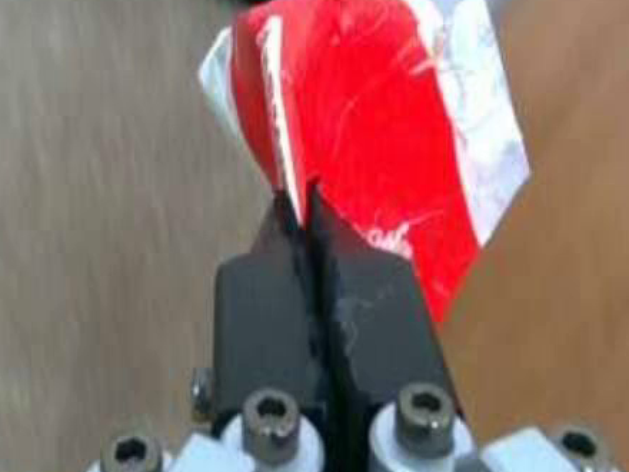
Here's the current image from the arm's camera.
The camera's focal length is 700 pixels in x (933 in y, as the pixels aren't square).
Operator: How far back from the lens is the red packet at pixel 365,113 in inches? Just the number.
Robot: 6.0
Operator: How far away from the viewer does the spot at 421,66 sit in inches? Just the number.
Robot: 6.2
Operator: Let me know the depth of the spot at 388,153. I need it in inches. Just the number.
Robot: 6.1
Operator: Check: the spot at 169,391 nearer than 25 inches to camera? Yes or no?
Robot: Yes
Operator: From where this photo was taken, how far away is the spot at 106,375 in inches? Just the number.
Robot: 14.3
